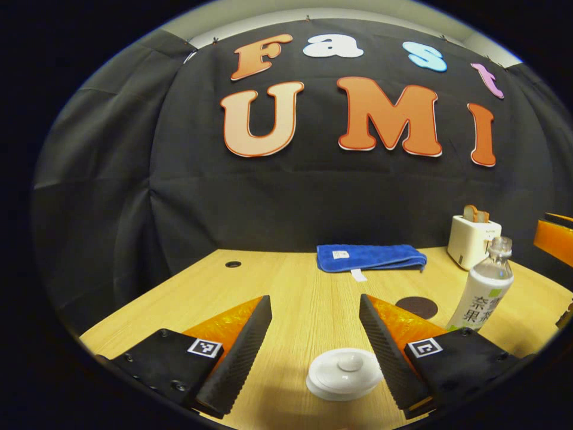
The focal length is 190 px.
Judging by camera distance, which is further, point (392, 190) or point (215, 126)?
point (215, 126)

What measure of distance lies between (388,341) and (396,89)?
745 millimetres

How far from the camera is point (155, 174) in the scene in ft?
2.102

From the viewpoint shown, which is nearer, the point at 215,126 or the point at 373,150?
the point at 373,150

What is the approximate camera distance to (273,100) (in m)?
0.577

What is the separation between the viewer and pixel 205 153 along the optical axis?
0.652m

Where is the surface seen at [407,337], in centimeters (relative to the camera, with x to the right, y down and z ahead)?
(6.3, 7.7, 6.8)

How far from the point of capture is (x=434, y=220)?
0.535 m

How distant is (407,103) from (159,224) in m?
1.066

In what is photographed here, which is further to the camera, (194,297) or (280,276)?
(280,276)

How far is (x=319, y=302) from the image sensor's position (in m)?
0.380

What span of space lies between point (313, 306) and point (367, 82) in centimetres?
77.7

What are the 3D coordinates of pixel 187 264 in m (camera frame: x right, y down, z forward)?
(-0.445, 0.241, 0.737)

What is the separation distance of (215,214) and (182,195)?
0.163 metres

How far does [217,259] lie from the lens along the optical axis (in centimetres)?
65.5

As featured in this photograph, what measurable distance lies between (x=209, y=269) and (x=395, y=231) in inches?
25.72

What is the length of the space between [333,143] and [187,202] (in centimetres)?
59.8

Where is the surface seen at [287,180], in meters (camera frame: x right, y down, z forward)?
(0.003, -0.133, 0.641)

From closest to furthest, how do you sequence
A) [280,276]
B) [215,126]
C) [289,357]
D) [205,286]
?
[289,357], [205,286], [280,276], [215,126]

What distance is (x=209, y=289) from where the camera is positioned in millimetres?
436

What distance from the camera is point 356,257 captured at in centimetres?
55.8

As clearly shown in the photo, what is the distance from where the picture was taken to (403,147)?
50.1 cm

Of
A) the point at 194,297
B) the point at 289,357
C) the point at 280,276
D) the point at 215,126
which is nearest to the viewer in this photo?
the point at 289,357
